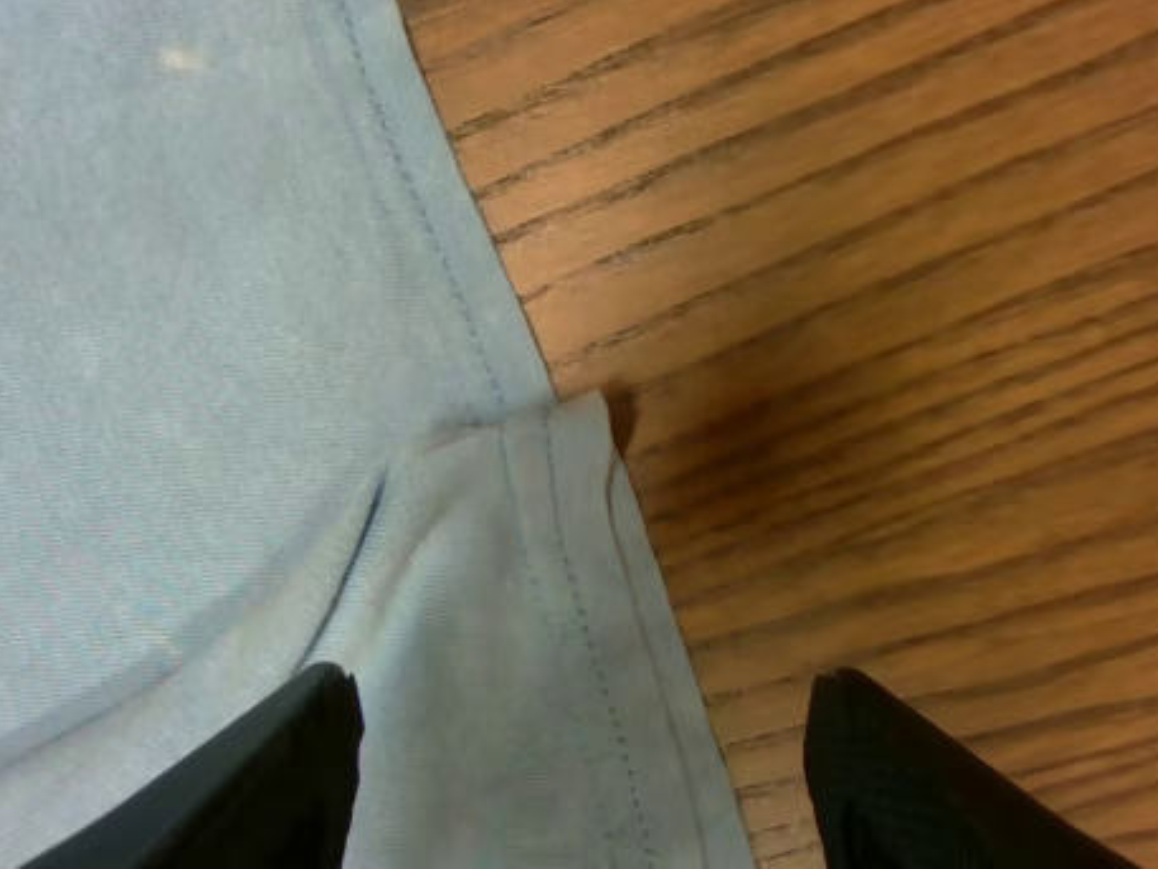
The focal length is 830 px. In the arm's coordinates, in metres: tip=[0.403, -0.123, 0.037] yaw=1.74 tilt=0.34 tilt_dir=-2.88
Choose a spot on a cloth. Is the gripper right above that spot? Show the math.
Cloth: pixel (186, 459)
Going straight down, the gripper lands at: (590, 593)
Error right in the picture ≈ -0.069 m
Error up in the picture ≈ 0.022 m
Picture right, in the arm's axes = (cos(yaw), sin(yaw)) = (cos(1.74), sin(1.74)) = (-0.168, 0.986)
Picture up, in the arm's axes = (-sin(yaw), cos(yaw)) = (-0.986, -0.168)
Move = error right × picture right + error up × picture up = -0.069 × (-0.168, 0.986) + 0.022 × (-0.986, -0.168) = (-0.010, -0.072) m
Goal = tip + move = (0.403, -0.123) + (-0.010, -0.072) = (0.393, -0.195) m
Distance to move = √((-0.010)² + (-0.072)²) = 0.073 m
Lined up (within 0.02 m)? 0.073 ≥ 0.02, so no
